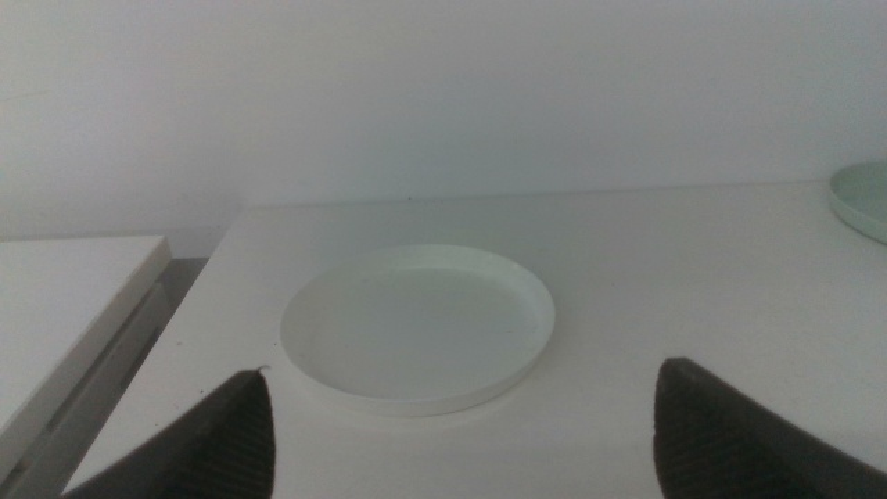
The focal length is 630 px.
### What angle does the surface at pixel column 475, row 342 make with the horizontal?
1 deg

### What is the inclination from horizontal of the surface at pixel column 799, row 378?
0 deg

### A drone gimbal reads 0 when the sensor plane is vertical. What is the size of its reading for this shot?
28 deg

